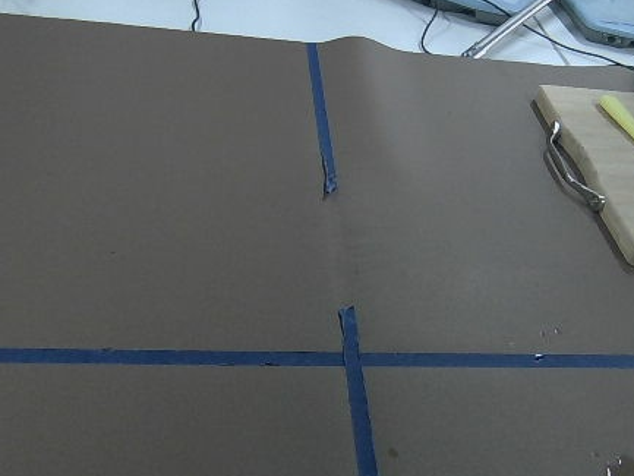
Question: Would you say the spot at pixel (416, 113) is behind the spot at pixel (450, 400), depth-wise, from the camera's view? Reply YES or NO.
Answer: YES.

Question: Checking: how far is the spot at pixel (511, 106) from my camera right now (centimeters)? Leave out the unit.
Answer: 64.0

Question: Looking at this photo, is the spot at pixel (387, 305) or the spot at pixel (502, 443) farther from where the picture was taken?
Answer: spot at pixel (387, 305)

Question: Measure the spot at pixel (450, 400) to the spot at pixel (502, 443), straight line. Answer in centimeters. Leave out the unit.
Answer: 3.5

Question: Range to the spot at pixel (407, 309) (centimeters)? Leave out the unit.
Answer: 42.3

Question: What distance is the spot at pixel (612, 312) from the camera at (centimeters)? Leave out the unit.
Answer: 44.3

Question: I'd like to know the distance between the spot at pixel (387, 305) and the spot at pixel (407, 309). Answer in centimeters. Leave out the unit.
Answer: 1.3

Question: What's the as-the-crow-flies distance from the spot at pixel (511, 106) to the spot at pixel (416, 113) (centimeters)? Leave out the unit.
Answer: 10.3

